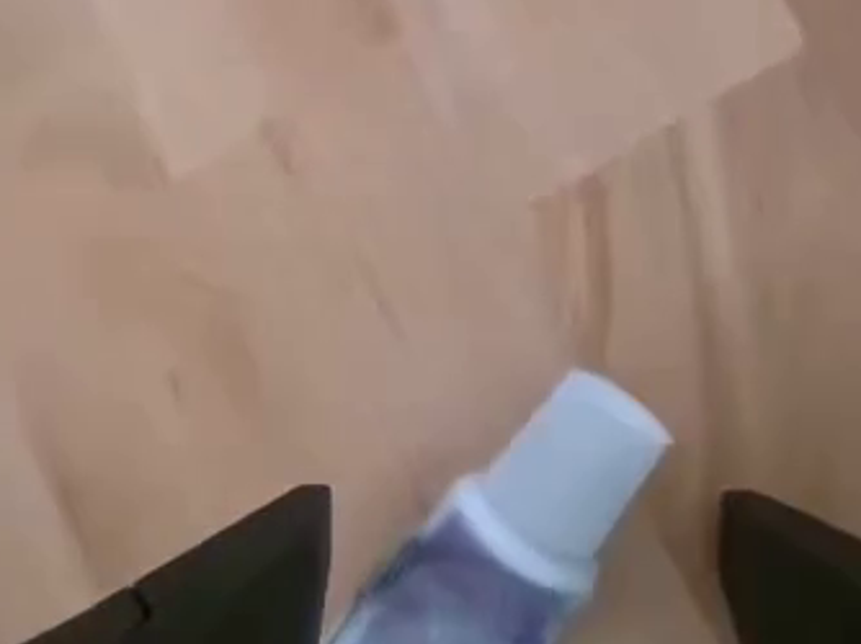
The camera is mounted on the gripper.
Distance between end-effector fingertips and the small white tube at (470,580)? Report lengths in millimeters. 12mm
